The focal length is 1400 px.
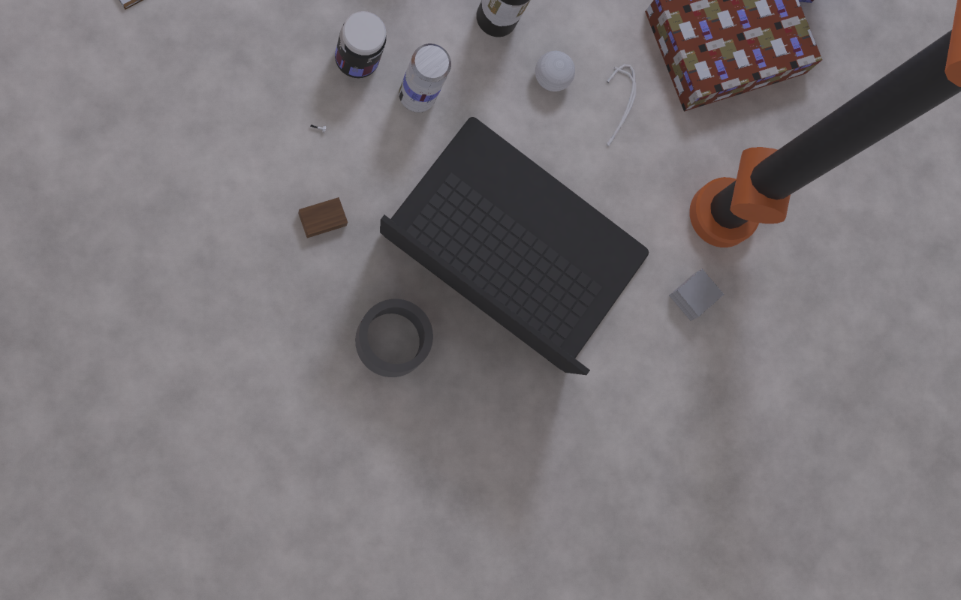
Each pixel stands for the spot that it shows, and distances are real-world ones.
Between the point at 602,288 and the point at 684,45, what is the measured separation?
0.37 m

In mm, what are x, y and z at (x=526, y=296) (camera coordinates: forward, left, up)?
(1920, -63, 5)

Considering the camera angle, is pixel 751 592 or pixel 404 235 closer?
pixel 404 235

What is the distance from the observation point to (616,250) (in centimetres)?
195.8

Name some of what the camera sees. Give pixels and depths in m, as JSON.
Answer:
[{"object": "can", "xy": [424, 77], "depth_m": 1.824}, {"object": "block", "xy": [323, 217], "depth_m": 1.879}]

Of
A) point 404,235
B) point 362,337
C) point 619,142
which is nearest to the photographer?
point 404,235

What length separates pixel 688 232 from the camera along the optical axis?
2.00 metres

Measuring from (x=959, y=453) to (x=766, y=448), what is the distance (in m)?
0.29

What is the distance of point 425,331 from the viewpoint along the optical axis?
1.85 m

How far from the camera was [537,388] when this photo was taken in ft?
6.27

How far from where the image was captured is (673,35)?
1984 mm

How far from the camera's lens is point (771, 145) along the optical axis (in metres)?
2.05

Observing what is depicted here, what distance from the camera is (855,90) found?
209.0 centimetres

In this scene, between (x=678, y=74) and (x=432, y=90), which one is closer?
(x=432, y=90)

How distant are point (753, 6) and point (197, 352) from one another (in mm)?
929

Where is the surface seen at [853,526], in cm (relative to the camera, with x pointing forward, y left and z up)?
(196.0, -52.3, -31.8)

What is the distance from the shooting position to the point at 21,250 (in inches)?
71.49

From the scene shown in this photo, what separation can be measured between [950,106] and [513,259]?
73.2cm
